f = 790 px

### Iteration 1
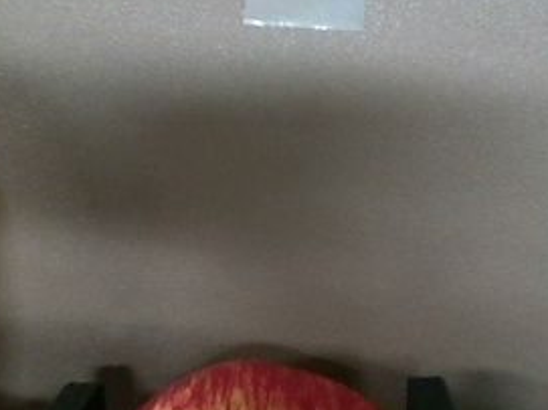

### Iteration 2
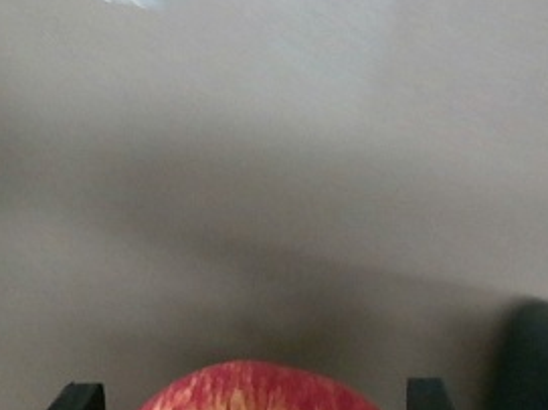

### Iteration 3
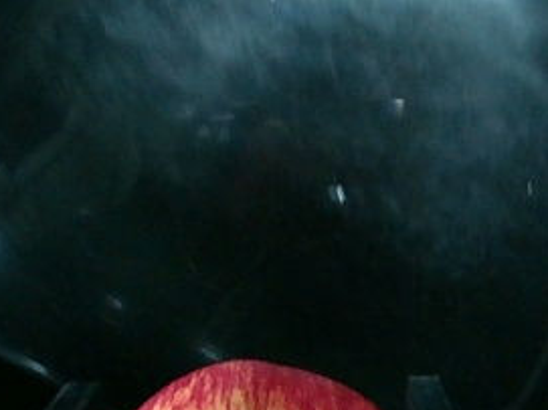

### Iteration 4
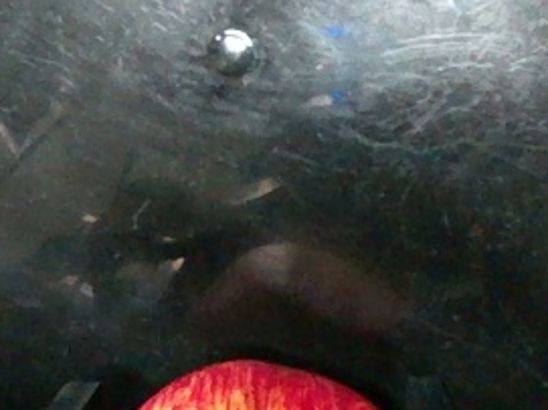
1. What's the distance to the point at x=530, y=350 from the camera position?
Close to 16cm.
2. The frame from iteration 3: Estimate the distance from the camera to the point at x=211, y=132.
27cm.
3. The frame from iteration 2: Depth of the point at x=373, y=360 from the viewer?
It's 29cm away.
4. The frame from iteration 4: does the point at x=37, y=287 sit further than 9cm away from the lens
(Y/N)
Y
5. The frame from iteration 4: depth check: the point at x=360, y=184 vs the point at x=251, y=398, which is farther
The point at x=360, y=184, I'd say.
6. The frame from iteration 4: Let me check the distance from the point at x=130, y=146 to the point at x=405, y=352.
Somewhere around 7cm.
